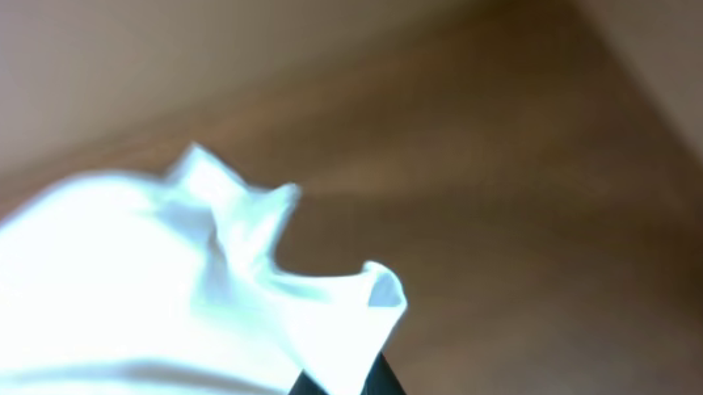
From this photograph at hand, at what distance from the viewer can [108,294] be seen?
423mm

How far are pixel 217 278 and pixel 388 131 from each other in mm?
241

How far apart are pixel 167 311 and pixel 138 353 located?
0.146 feet

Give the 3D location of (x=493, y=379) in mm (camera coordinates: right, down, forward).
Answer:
(134, 172, 396)

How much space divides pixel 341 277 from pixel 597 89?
0.365 meters

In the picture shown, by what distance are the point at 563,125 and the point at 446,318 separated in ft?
0.836

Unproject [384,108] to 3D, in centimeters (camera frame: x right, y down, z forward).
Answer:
(3.8, -10.2, 48.8)

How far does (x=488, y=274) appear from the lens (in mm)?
427

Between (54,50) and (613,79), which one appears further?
(613,79)

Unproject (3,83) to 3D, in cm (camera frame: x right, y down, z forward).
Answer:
(-30.8, -10.1, 37.7)

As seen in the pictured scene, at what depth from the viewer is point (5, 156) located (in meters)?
0.457

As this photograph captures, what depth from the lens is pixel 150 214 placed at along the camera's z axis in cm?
44.9

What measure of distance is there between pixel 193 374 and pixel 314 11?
377 mm

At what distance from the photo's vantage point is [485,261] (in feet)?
1.414

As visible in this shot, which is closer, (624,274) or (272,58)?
(624,274)

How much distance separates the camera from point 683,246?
0.431m

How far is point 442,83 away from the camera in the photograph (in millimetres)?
497

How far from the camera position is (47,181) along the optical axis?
0.467 meters

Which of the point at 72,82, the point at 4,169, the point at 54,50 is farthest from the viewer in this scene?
the point at 4,169

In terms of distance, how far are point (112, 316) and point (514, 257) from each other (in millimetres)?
406

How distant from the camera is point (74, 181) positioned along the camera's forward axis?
46.6 centimetres

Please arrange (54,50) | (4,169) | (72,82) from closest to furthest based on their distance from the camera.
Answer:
1. (54,50)
2. (72,82)
3. (4,169)

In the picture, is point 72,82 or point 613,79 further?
point 613,79
